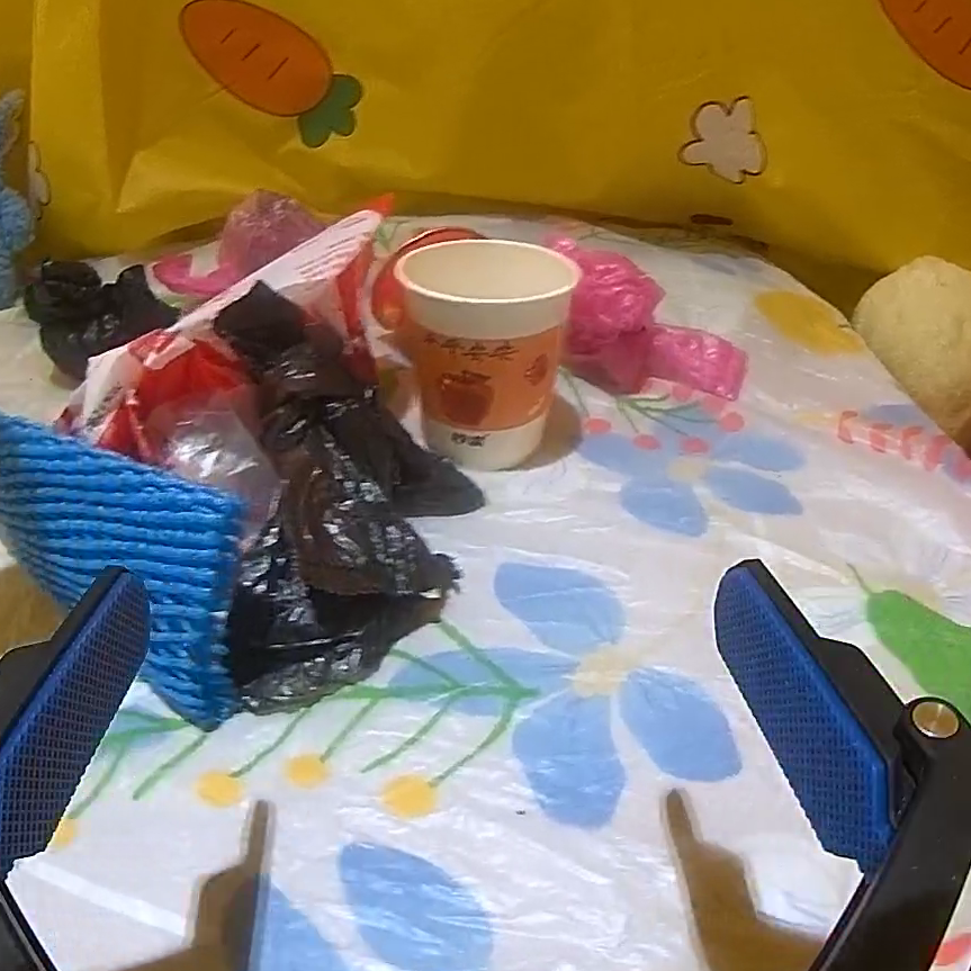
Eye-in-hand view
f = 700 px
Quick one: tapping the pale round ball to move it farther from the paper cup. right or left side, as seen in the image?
left
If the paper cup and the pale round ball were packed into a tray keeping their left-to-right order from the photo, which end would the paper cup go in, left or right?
left
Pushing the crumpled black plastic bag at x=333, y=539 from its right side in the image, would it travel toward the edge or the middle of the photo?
the edge
